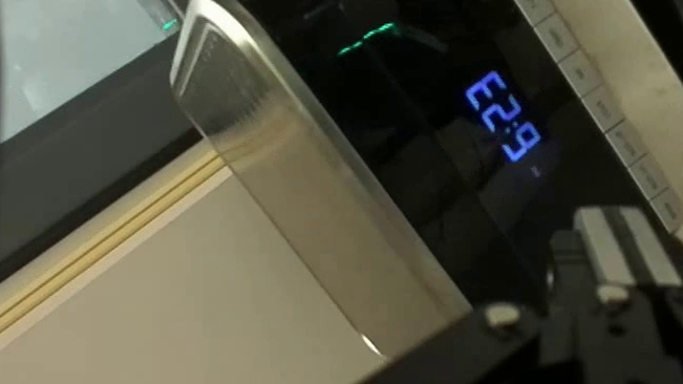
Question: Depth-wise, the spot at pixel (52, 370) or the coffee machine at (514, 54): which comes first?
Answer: That would be the coffee machine at (514, 54).

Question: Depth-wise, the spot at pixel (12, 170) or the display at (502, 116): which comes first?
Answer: That would be the display at (502, 116).

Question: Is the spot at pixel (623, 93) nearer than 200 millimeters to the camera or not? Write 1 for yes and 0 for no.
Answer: 0

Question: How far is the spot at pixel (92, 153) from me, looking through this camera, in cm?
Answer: It's 60.3 centimeters away.

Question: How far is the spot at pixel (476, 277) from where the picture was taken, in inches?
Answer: 10.5 inches from the camera.

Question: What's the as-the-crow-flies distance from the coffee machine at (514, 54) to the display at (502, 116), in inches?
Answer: 1.0 inches or so.

